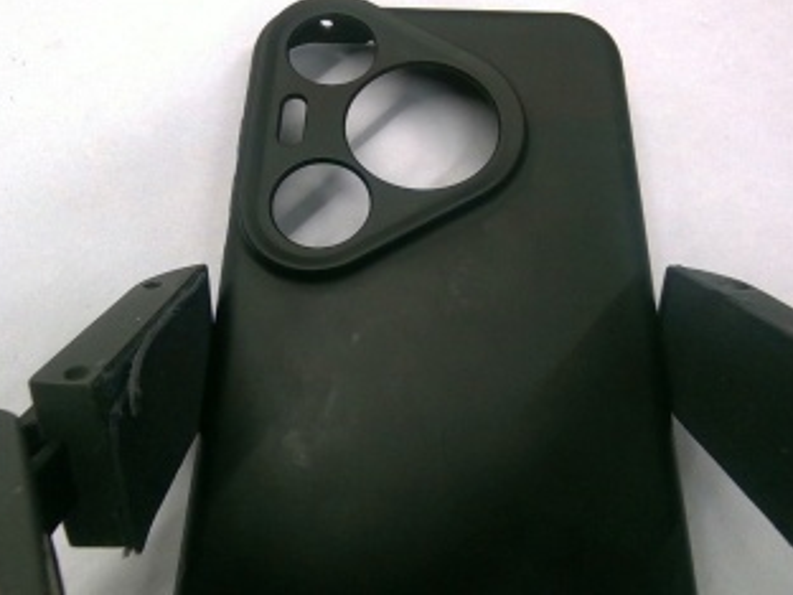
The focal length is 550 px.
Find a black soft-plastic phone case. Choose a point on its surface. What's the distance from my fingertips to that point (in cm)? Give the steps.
Where the fingertips would meet: at (425, 299), depth ≈ 11.2 cm
Black soft-plastic phone case: at (438, 443), depth ≈ 8.0 cm
Ahead = object depth − fingertip depth = 8.0 − 11.2 = -3.2 cm
Right of the fingertips ≈ -0.1 cm
Down from the fingertips ≈ 2.0 cm
Straight-line distance = √(ahead² + right² + down²) = √((-3.2)² + (-0.1)² + 2.0²) = 3.8 cm
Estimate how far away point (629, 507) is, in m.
0.08
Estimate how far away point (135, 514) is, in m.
0.06
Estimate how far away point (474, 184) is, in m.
0.09
